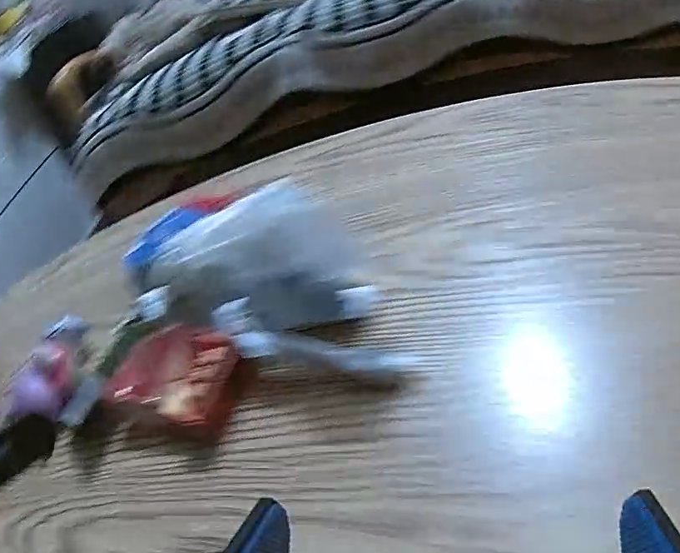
| 3D distance between the point at (541, 412) and the point at (191, 363) | 0.185 meters |
| more distant of the point at (541, 412) / the point at (122, 241) | the point at (122, 241) |
| the point at (191, 363) depth from viewpoint | 0.274 meters |
| the point at (342, 109) / the point at (122, 241) distance | 0.613 meters |
| depth reading for the point at (197, 192) | 0.518 meters |
| additional distance the point at (342, 109) beyond the point at (275, 325) | 0.724 meters |
| estimated depth of the point at (502, 421) | 0.199 meters |
| point-to-point distance the point at (502, 421)–the point at (275, 325) | 0.139 meters |
